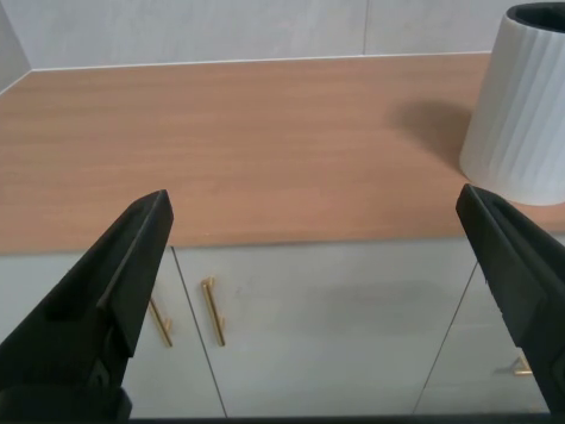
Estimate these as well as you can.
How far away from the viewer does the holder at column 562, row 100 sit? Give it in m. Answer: 0.402
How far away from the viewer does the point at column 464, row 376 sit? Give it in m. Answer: 0.775
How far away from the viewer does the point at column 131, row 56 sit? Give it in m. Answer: 0.926
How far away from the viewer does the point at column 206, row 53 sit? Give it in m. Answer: 0.927
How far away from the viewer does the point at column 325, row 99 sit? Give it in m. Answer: 0.761
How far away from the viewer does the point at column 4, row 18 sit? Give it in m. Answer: 0.823
